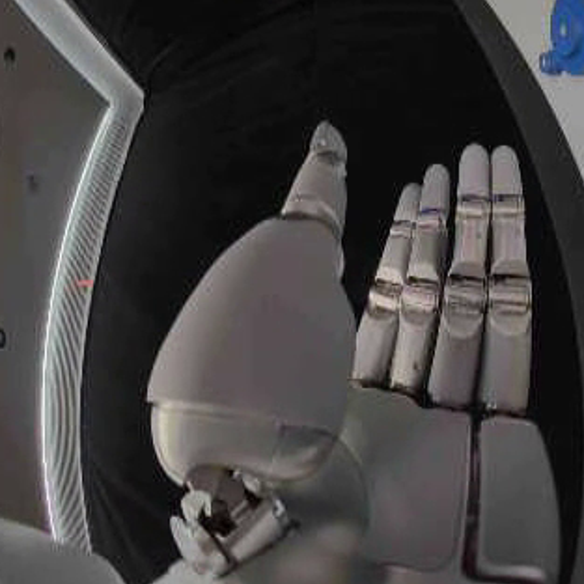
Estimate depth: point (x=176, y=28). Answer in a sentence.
Point (x=176, y=28) lies at roughly 95.3 cm from the camera.
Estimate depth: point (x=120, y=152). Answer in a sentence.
Point (x=120, y=152) lies at roughly 115.7 cm from the camera.
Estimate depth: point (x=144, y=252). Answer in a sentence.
Point (x=144, y=252) lies at roughly 87.9 cm from the camera.
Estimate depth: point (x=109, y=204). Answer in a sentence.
Point (x=109, y=204) lies at roughly 112.6 cm from the camera.
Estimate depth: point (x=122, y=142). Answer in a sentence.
Point (x=122, y=142) lies at roughly 116.1 cm from the camera.
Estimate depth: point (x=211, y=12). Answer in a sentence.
Point (x=211, y=12) lies at roughly 90.3 cm from the camera.
